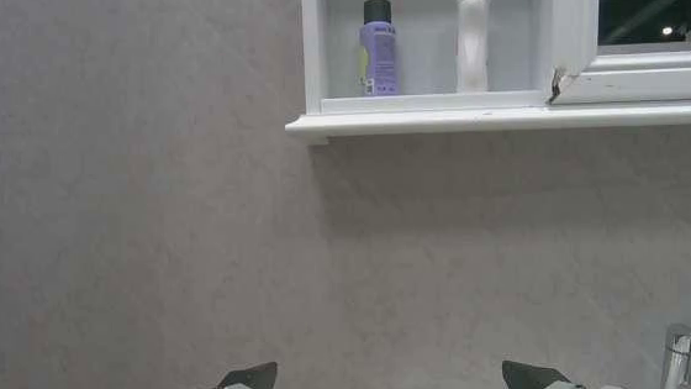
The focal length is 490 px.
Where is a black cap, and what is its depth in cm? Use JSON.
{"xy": [376, 9], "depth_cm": 56.4}
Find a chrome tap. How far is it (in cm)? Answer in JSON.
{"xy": [686, 342], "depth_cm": 55.9}
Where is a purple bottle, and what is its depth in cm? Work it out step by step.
Pixel: (379, 36)
Opposite edges: (360, 48), (395, 46)
Apparent size = √((395 - 360)² + (48 - 46)²) = 35 px
Real size ≈ 4.1 cm
Depth = focal length · real size / apparent size = 490 · 4.1 / 35 = 57.4 cm
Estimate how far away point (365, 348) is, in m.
0.683
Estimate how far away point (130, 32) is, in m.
0.648
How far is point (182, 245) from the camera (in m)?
0.683
